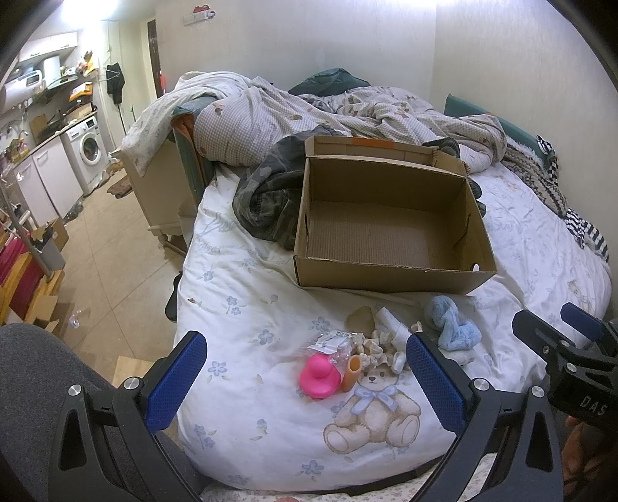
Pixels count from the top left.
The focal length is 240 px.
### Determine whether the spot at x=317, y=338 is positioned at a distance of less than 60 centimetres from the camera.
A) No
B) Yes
B)

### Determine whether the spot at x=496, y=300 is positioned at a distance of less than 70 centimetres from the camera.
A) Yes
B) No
A)

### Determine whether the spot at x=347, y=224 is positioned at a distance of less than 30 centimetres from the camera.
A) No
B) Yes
A)

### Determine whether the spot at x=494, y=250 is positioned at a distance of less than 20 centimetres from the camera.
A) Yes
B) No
B)

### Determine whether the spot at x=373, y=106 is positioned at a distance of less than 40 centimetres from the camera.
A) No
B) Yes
A)

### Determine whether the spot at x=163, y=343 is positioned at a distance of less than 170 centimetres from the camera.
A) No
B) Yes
B)

